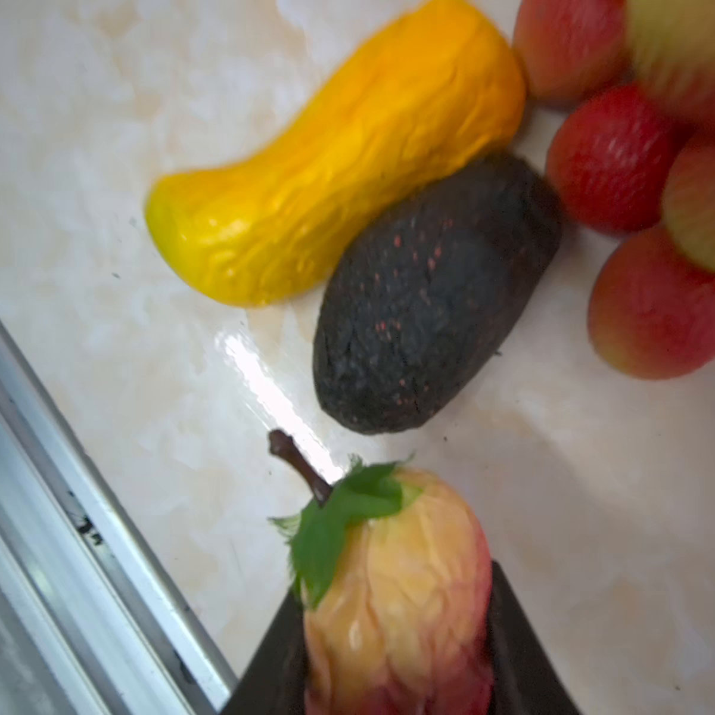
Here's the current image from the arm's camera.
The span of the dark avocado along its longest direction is 85mm.
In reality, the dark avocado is 47mm wide.
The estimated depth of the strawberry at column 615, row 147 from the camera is 104mm.
